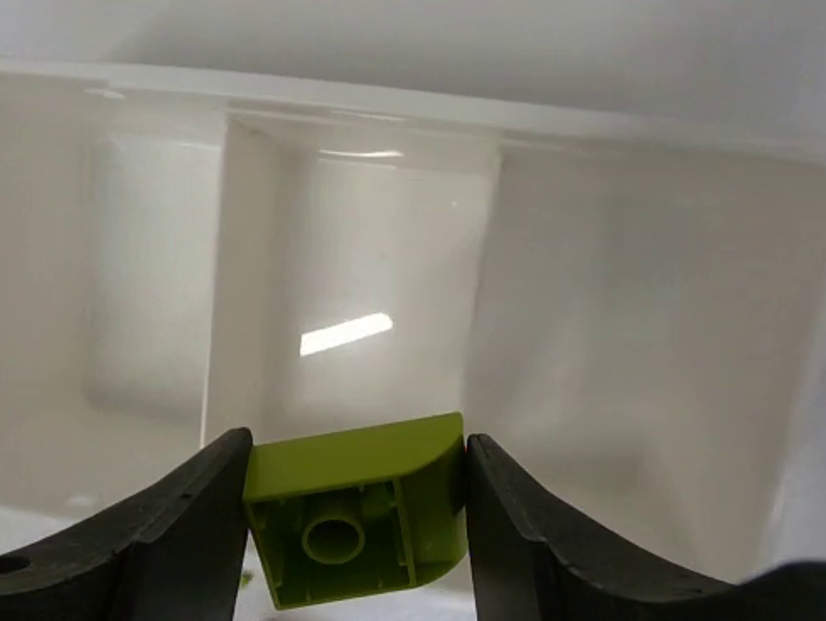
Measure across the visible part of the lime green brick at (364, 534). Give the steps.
True size ≈ 3.4 cm
Edges: (348, 431), (374, 593)
Apparent size = √((374 − 348)² + (593 − 431)²) = 164 px
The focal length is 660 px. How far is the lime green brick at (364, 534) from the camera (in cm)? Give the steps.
Distance from the camera = focal length × true size ÷ apparent size = 660 × 3.4 ÷ 164 = 13.7 cm
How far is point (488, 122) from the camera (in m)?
0.170
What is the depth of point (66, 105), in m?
0.253
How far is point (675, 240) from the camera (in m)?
0.258
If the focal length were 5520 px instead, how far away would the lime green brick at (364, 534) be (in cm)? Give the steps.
Distance from the camera = focal length × true size ÷ apparent size = 5520 × 3.4 ÷ 164 = 114.4 cm
